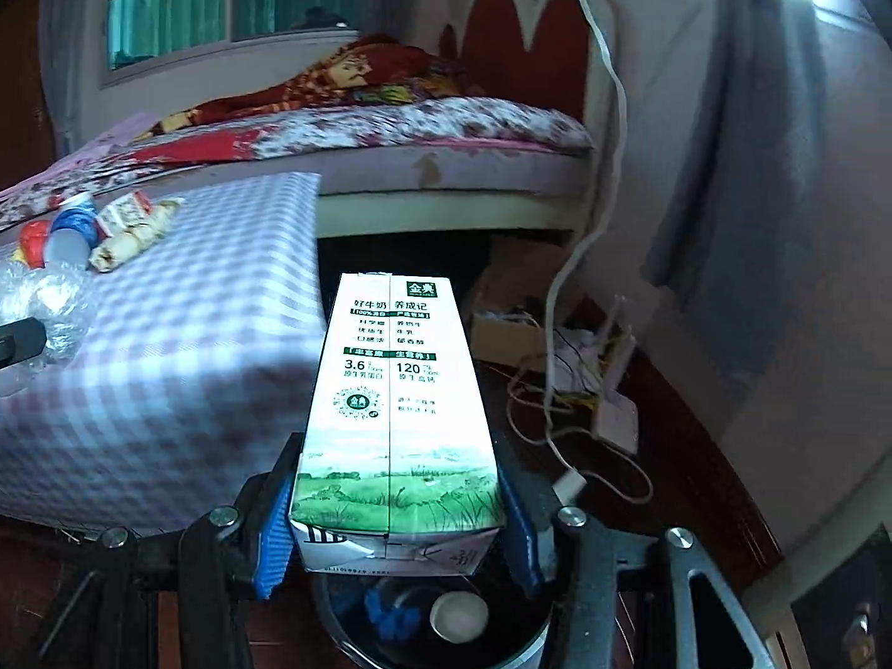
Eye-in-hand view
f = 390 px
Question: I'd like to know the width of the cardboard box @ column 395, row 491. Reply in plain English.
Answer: A grasp on the cardboard box @ column 395, row 491 requires a jaw opening of about 0.050 m.

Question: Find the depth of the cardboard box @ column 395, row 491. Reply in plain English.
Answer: Relative to the camera, the cardboard box @ column 395, row 491 sits at a depth of 0.087 m.

